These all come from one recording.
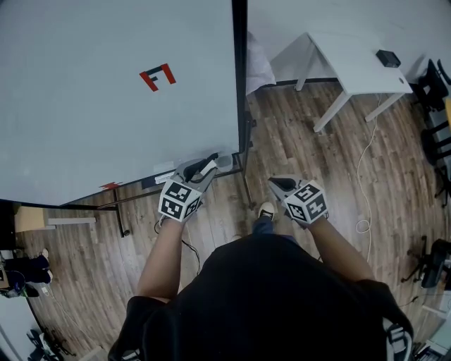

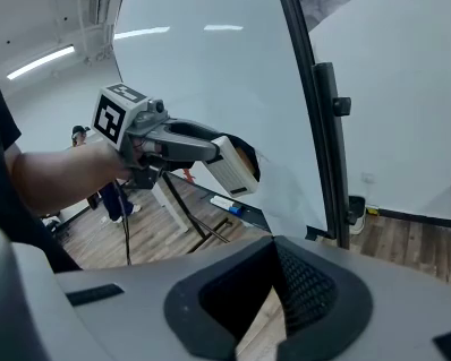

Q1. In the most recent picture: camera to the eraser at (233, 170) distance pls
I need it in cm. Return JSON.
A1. {"estimate_cm": 26.6}

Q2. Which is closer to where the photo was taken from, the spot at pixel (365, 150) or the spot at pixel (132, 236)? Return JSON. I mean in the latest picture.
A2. {"estimate": "spot at pixel (365, 150)"}

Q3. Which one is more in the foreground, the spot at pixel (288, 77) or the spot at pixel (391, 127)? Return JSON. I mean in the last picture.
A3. {"estimate": "spot at pixel (288, 77)"}

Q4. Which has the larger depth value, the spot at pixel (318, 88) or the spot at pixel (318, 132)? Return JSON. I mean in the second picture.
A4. {"estimate": "spot at pixel (318, 132)"}

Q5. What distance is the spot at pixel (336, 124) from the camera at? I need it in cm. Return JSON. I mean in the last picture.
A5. {"estimate_cm": 17.4}

